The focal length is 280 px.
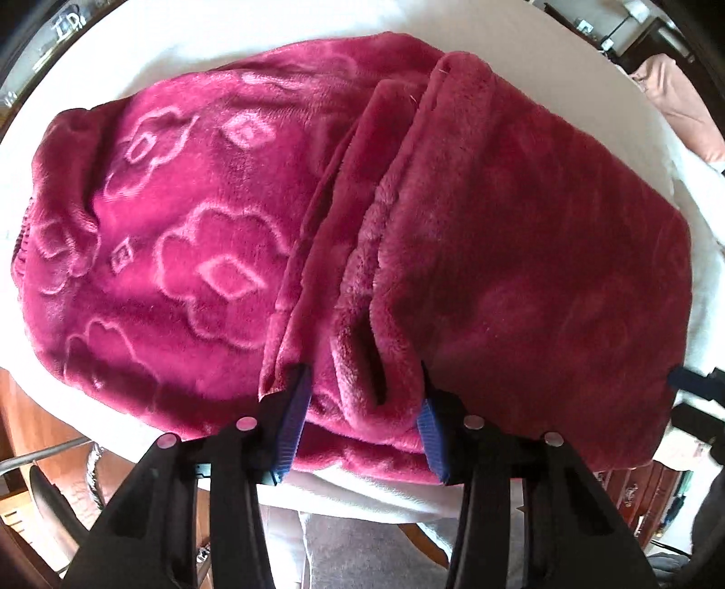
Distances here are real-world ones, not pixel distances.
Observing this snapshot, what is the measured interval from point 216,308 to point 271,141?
0.092 metres

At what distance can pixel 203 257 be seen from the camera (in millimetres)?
125

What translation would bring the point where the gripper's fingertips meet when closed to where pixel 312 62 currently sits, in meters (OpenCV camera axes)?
(-0.031, -0.191, 0.002)

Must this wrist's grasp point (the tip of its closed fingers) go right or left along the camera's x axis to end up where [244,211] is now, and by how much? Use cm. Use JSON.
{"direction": "left", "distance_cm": 5.8}

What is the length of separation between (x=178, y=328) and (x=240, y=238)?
59 millimetres

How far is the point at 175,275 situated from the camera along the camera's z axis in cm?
12.5

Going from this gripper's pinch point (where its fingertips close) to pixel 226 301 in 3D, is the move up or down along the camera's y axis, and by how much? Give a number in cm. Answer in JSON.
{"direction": "up", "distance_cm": 3.4}

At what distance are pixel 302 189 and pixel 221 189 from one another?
0.045 m

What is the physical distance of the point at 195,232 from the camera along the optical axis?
125 mm

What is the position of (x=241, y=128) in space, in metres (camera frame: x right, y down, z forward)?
(-0.068, -0.098, 0.128)

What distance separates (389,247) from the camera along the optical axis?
0.113 m

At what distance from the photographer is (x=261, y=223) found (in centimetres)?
12.6

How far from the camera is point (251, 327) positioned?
0.127 metres

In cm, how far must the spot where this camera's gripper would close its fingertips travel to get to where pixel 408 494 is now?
8.5

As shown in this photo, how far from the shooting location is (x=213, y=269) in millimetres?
125

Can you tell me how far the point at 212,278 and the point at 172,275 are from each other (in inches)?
1.04

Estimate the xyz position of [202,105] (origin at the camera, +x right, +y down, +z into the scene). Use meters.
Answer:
(-0.106, -0.130, 0.131)

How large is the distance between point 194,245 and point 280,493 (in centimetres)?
14.9

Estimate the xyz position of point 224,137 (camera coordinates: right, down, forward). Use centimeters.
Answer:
(-7.8, -9.4, 12.8)

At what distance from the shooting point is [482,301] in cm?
12.8

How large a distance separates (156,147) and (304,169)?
0.113 m

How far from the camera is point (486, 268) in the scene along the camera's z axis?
5.10 inches
